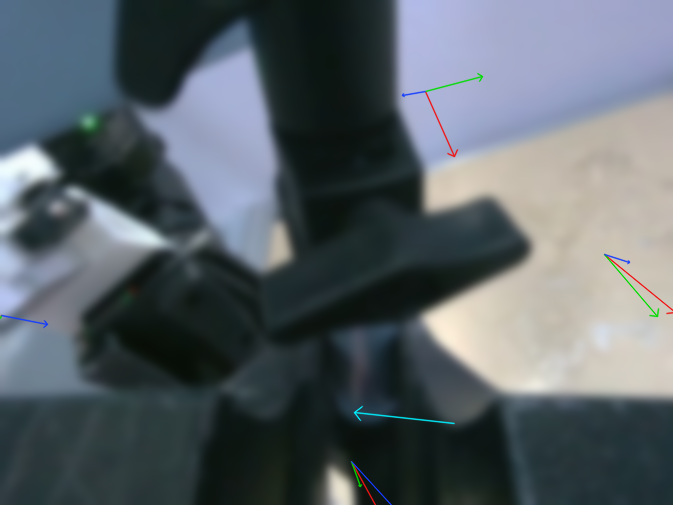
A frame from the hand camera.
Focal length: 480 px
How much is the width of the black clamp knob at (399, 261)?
~0.019 m
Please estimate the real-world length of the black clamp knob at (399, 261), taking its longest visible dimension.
~0.042 m
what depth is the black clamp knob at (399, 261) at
~0.071 m
